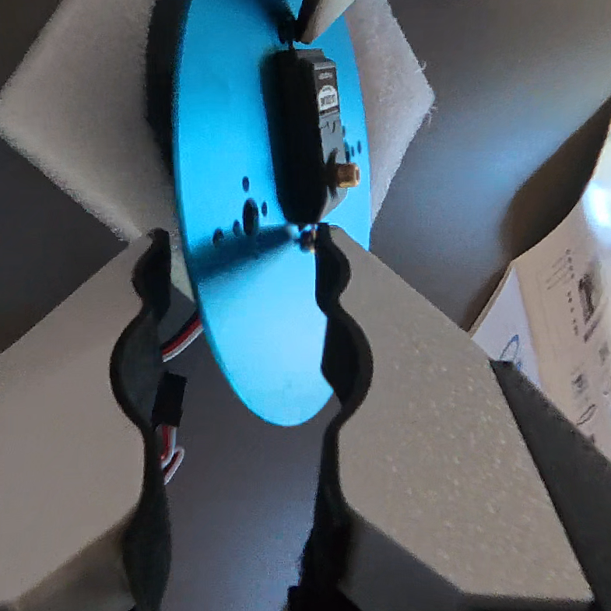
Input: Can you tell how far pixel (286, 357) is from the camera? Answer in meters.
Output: Roughly 0.146 meters.
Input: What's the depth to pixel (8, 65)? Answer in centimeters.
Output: About 12.8 centimeters from the camera.
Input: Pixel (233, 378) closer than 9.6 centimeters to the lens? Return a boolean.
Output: false
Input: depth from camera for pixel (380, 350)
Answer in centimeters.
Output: 9.8 centimeters or so.
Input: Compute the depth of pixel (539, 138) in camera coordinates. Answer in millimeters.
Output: Looks like 344 millimeters.
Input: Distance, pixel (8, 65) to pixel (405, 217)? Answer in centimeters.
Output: Best guess: 16.4 centimeters.
